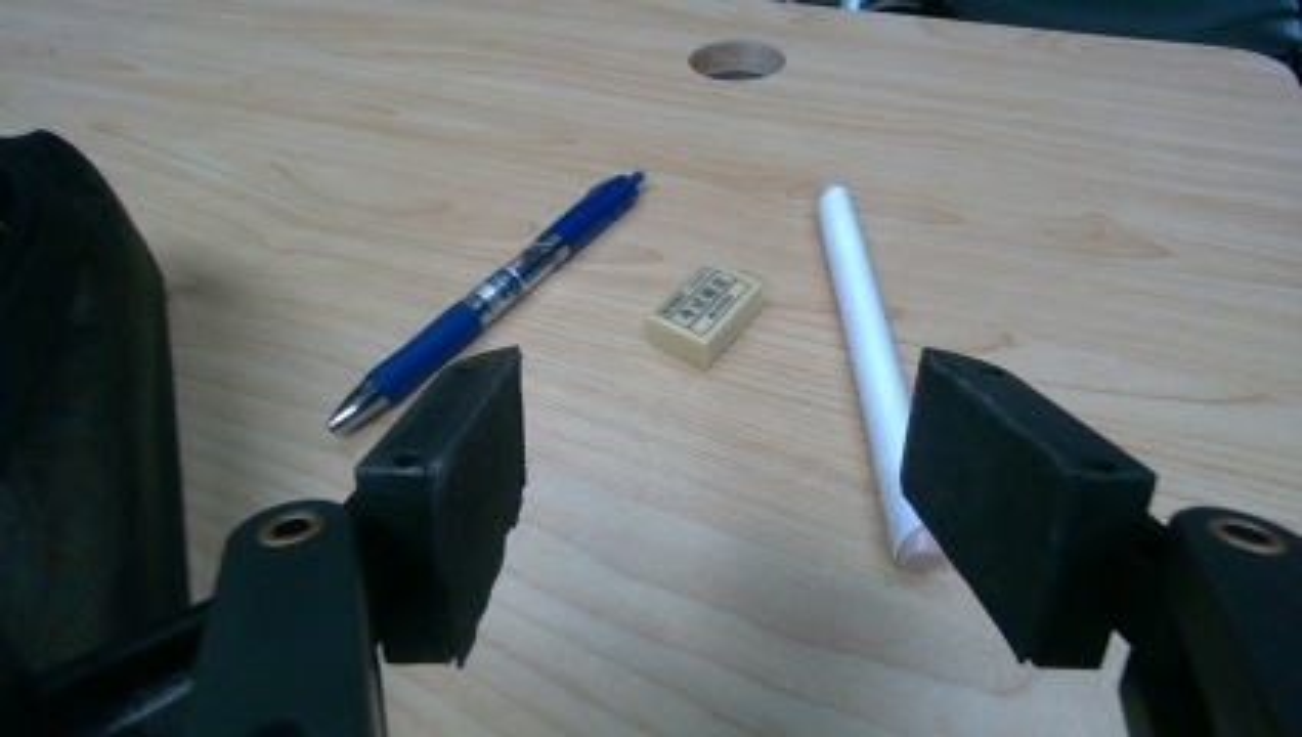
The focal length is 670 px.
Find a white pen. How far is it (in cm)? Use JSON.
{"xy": [882, 394], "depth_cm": 18.0}
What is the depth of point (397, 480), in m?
0.068
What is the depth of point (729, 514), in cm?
16.9
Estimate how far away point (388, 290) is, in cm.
23.4
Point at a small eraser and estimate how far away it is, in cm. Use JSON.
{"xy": [698, 320], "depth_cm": 19.8}
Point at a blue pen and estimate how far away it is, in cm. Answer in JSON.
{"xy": [394, 376], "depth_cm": 19.4}
